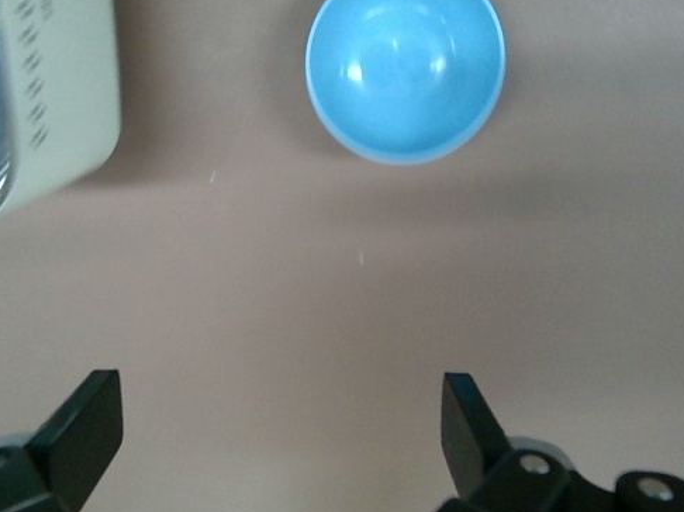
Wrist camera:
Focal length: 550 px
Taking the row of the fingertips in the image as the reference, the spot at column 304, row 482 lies below it.
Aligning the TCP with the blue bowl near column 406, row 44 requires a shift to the right.
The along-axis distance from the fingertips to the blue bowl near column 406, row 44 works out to 256 mm.
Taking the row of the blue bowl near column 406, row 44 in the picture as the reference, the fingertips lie below it.
